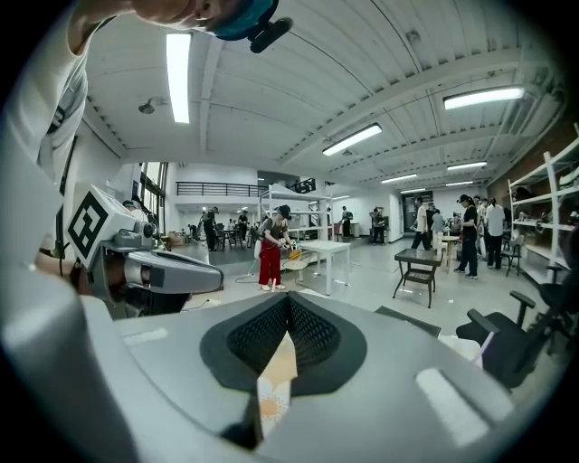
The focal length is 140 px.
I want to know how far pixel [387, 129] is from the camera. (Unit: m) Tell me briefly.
It's roughly 2.01 m from the lens.
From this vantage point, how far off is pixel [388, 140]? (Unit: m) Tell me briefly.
Looks like 2.37 m.
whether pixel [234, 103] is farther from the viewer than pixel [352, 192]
No
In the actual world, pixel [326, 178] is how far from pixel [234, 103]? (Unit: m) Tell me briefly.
Roughly 3.60 m.
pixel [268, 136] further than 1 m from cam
Yes
